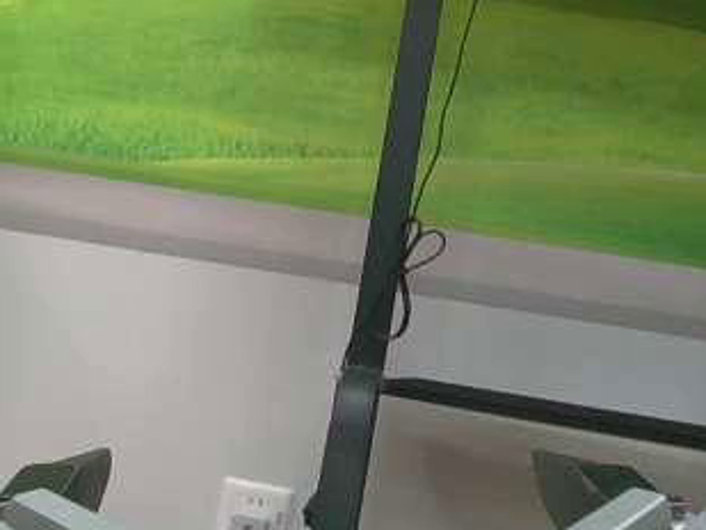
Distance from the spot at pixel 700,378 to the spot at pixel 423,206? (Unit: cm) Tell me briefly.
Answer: About 38.4 cm.
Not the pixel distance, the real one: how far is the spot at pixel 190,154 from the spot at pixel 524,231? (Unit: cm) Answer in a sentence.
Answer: I'd say 42.7 cm.
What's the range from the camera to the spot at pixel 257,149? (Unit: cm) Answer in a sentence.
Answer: Its depth is about 113.1 cm.
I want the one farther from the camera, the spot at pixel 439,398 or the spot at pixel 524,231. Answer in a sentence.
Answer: The farther one is the spot at pixel 524,231.
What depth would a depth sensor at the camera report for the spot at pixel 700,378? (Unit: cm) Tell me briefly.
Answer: Roughly 109.4 cm from the viewpoint.
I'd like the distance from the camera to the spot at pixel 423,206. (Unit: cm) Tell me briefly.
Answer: 112.2 cm.
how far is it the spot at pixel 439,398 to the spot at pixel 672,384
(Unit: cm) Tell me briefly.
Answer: About 42.1 cm, straight-line.
